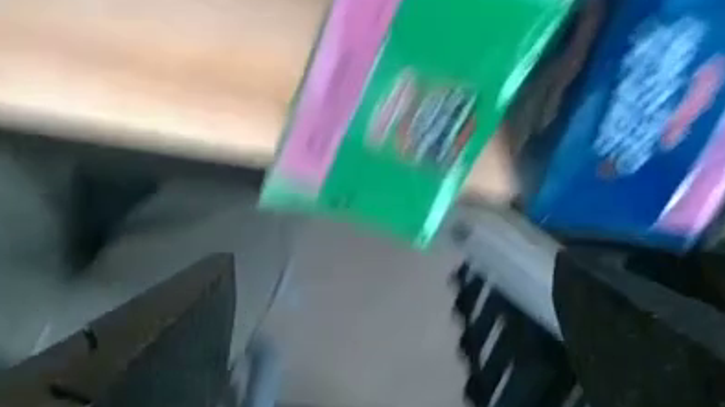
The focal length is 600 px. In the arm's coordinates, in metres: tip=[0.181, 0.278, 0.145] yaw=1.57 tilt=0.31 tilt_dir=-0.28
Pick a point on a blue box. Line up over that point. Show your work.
Blue box: pixel (683, 80)
Going straight down, the gripper lands at: (403, 170)
Gap right in the image ≈ 0.054 m
Gap up in the image ≈ 0.024 m
Image right, in the arm's axes = (cos(yaw), sin(yaw)) = (cos(1.57), sin(1.57)) = (0.001, 1.000)
Image up, in the arm's axes = (-sin(yaw), cos(yaw)) = (-1.000, 0.001)
Move = gap right × image right + gap up × image up = 0.054 × (0.001, 1.000) + 0.024 × (-1.000, 0.001) = (-0.024, 0.054) m
New position = tip + move = (0.181, 0.278) + (-0.024, 0.054) = (0.157, 0.332) m
Distance to move = √((-0.024)² + 0.054²) = 0.059 m
Lined up already (within 0.02 m)? 0.059 ≥ 0.02, so no
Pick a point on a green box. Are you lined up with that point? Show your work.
Green box: pixel (416, 72)
Going straight down, the gripper lands at: (403, 170)
Gap right in the image ≈ 0.002 m
Gap up in the image ≈ 0.024 m
Image right, in the arm's axes = (cos(yaw), sin(yaw)) = (cos(1.57), sin(1.57)) = (0.001, 1.000)
Image up, in the arm's axes = (-sin(yaw), cos(yaw)) = (-1.000, 0.001)
Move = gap right × image right + gap up × image up = 0.002 × (0.001, 1.000) + 0.024 × (-1.000, 0.001) = (-0.024, 0.002) m
New position = tip + move = (0.181, 0.278) + (-0.024, 0.002) = (0.157, 0.280) m
Distance to move = √((-0.024)² + 0.002²) = 0.024 m
Lined up (within 0.02 m)? 0.024 ≥ 0.02, so no
